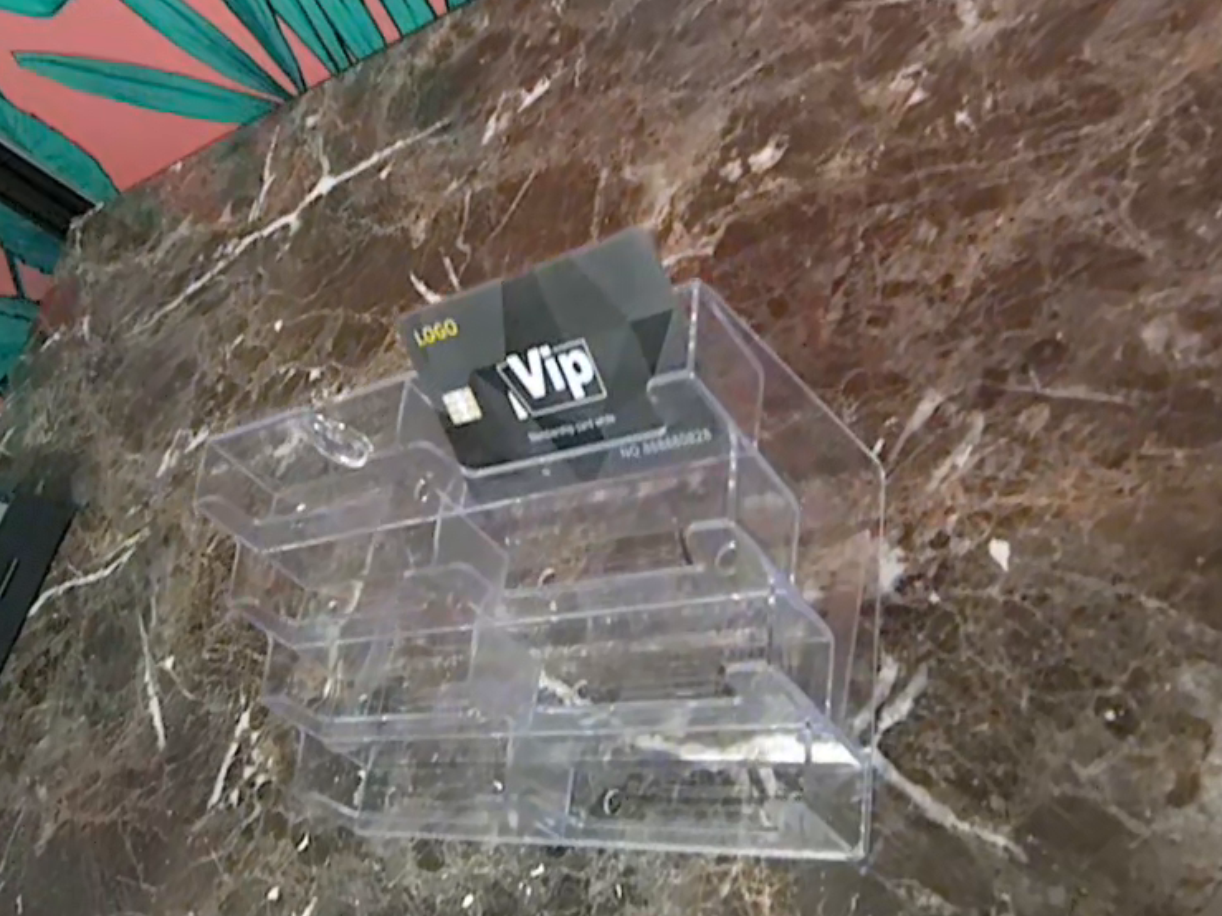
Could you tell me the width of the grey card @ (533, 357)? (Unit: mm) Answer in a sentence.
The span of the grey card @ (533, 357) from edge to edge is 44 millimetres.
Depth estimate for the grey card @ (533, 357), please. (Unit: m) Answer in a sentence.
The range from the camera to the grey card @ (533, 357) is 0.286 metres.
